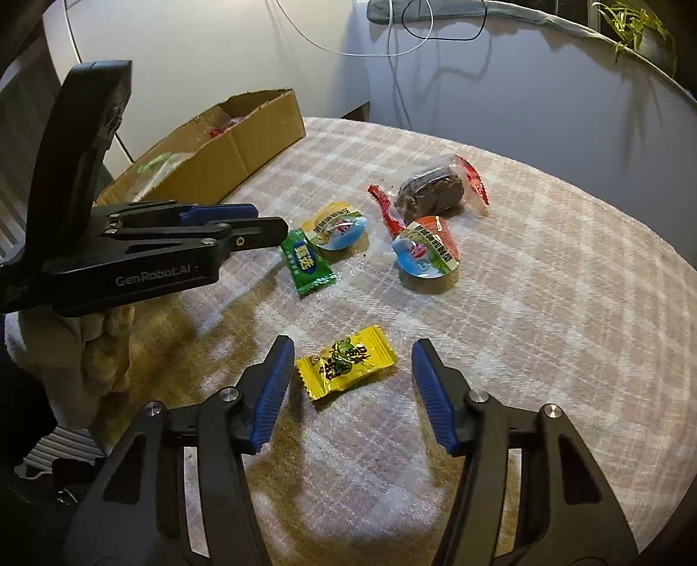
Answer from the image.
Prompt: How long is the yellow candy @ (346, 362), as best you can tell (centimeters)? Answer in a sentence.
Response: The real-world length of the yellow candy @ (346, 362) comes to approximately 5 cm.

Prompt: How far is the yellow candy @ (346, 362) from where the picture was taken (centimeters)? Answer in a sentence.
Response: The yellow candy @ (346, 362) appears at a camera distance of 13 cm.

